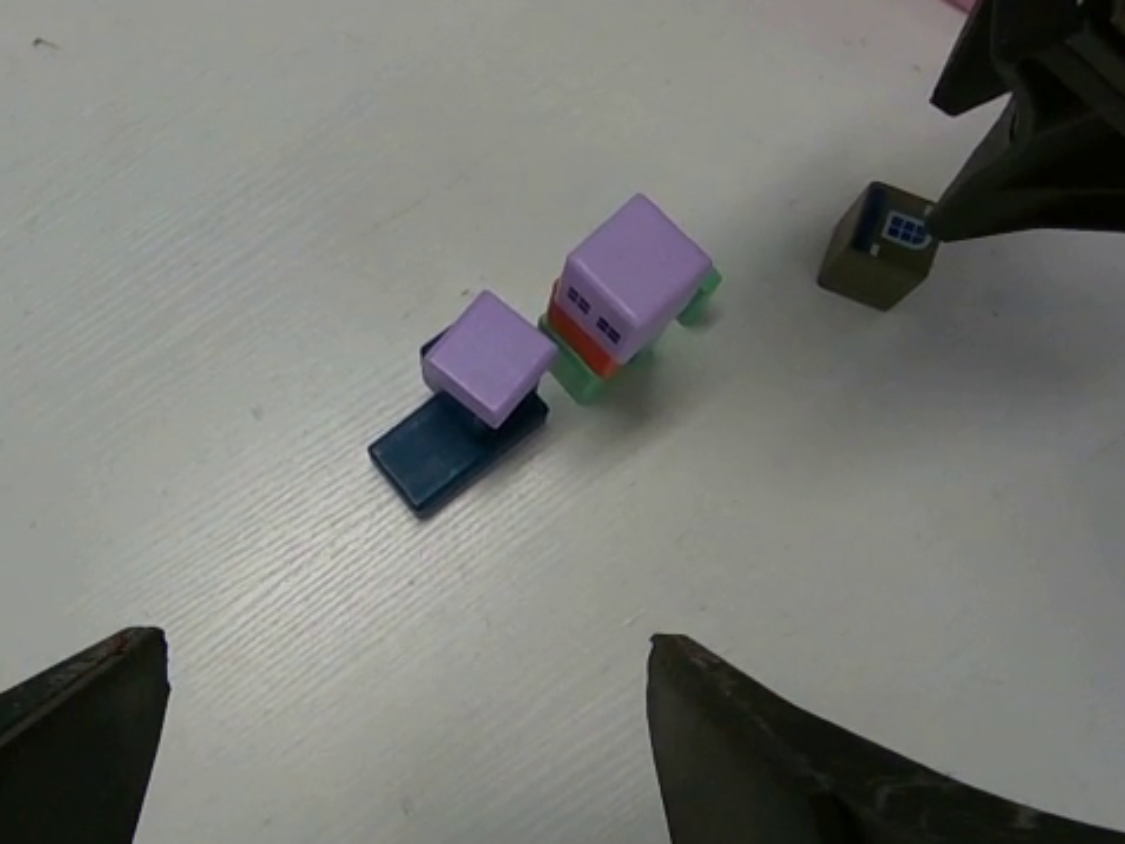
<question>Spin the picture a full turn in its own plane. Which side of the flat dark blue tile @ 435,458 is the purple block @ 635,267 on then, left or right?</question>
<answer>Right</answer>
<question>If a robot misplaced the purple block @ 635,267 onto the flat dark blue tile @ 435,458's location, which direction in the image fixes it, right or left?</question>
<answer>Right</answer>
